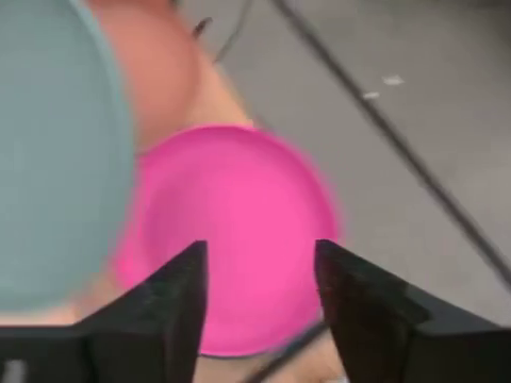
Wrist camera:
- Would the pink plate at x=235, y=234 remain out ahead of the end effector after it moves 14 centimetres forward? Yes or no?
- yes
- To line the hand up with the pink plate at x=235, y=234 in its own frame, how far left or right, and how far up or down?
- 0.9 centimetres to the left, then 9.1 centimetres down
